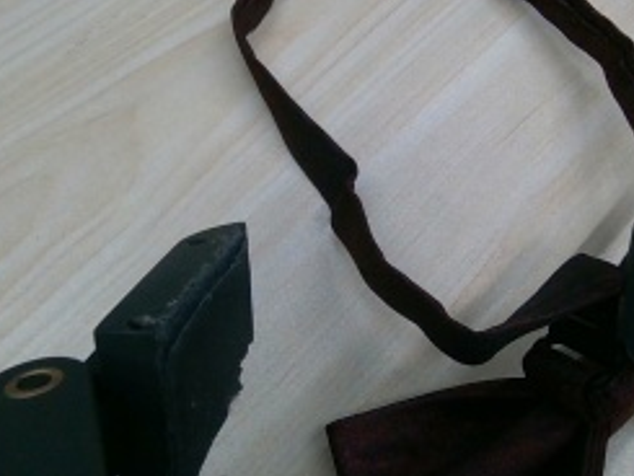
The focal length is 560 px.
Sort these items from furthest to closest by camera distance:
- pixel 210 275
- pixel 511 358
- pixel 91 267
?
pixel 91 267 > pixel 511 358 > pixel 210 275

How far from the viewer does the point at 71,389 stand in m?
0.067

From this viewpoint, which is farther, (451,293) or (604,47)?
(604,47)

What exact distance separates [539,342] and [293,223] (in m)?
0.073

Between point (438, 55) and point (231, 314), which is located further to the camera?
point (438, 55)

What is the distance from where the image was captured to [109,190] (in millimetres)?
163

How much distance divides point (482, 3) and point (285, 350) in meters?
0.126

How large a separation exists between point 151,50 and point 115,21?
0.018 m

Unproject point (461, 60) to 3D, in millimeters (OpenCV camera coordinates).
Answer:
(45, -55, 168)

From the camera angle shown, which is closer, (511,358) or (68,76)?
(511,358)

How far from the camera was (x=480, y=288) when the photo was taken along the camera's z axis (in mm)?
139

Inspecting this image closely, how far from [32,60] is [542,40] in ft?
0.522

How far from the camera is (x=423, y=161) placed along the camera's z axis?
155 mm

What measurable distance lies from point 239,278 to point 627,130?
4.88 inches

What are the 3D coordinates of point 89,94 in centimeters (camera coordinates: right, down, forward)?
(-6.8, -4.3, 17.7)

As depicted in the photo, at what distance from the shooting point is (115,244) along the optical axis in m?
0.156

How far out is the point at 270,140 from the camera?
16.3cm

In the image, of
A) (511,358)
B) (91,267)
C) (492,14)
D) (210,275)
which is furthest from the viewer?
(492,14)

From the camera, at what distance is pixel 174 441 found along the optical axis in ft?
0.232

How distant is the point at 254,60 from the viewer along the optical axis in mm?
170

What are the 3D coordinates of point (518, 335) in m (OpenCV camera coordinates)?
(0.047, 0.023, 0.126)

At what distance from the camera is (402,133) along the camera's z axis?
16.0cm
